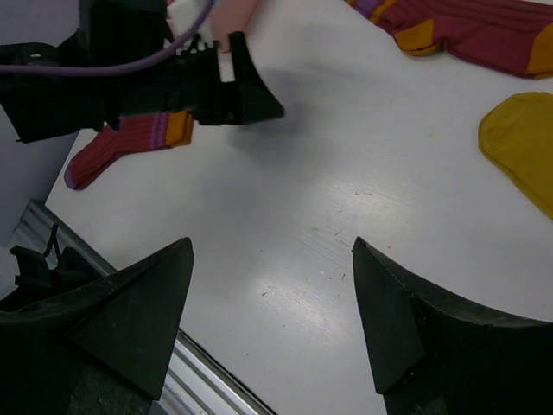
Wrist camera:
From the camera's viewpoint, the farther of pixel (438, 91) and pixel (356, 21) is pixel (356, 21).
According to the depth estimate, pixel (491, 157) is 0.353 metres from the camera.
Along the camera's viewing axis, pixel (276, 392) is 0.409 metres out.
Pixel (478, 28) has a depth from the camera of 0.381 metres.
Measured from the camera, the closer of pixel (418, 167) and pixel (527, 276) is pixel (527, 276).
